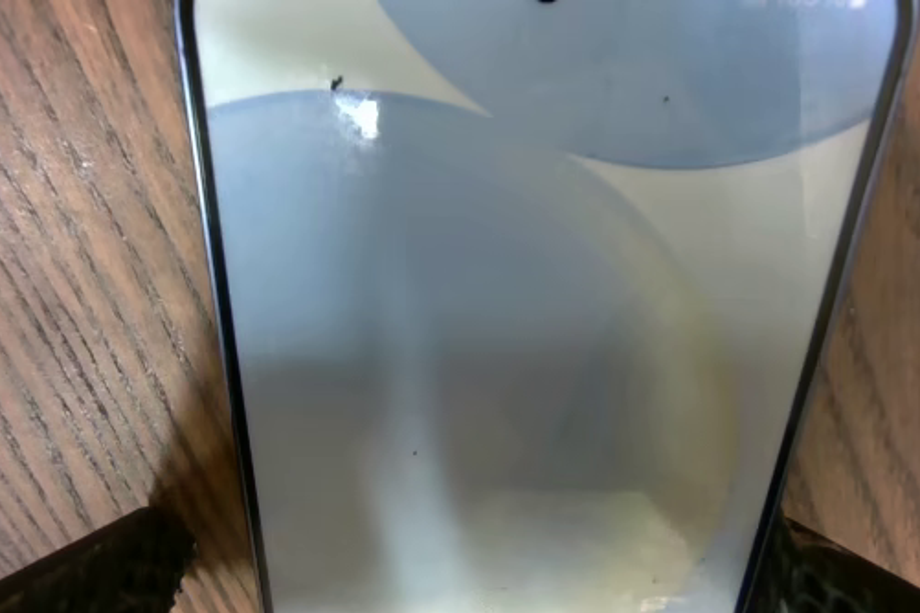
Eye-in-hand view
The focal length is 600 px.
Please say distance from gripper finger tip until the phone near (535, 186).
0.057 metres.

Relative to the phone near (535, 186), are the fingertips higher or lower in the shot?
Lower.

